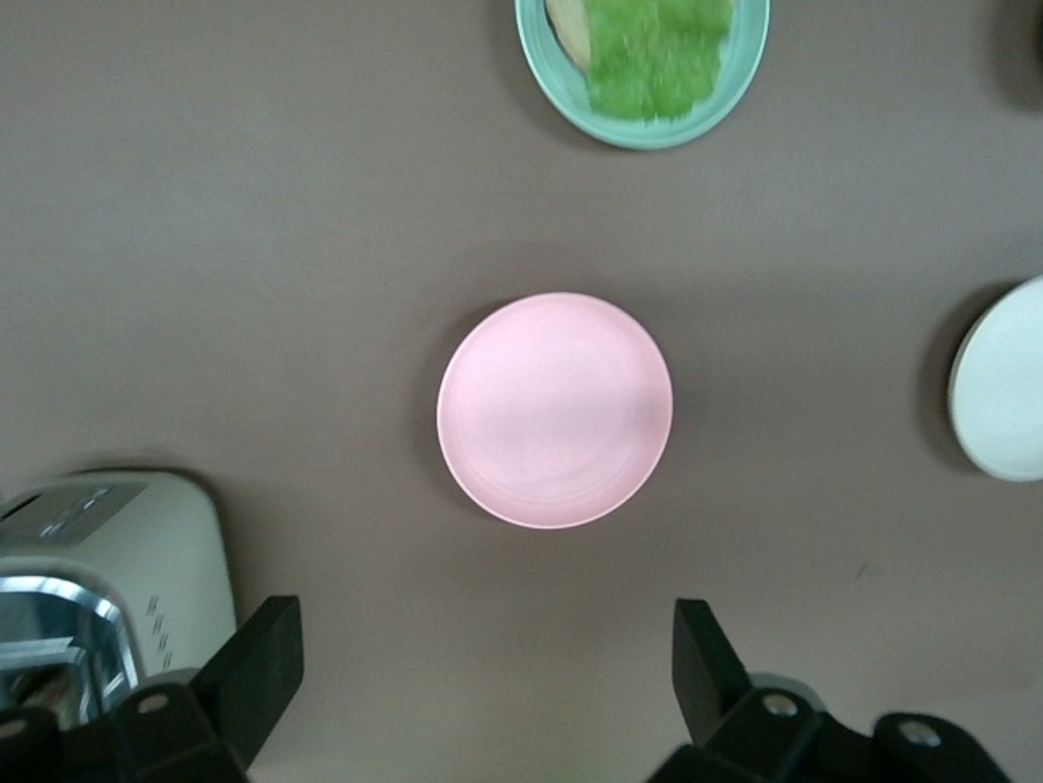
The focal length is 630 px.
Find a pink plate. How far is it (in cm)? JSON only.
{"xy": [556, 400], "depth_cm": 53.9}
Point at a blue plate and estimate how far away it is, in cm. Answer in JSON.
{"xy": [563, 82], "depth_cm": 47.5}
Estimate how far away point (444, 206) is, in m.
0.49
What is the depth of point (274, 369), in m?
0.50
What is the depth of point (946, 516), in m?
0.64
